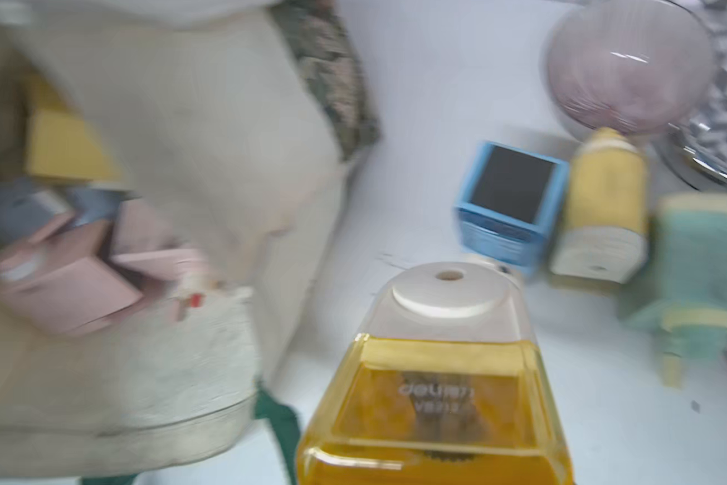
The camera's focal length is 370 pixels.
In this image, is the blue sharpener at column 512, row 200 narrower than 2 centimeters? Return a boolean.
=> false
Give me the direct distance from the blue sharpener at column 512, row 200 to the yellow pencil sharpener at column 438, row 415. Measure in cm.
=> roughly 17.6 centimeters
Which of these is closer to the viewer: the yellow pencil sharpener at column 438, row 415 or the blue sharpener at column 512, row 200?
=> the yellow pencil sharpener
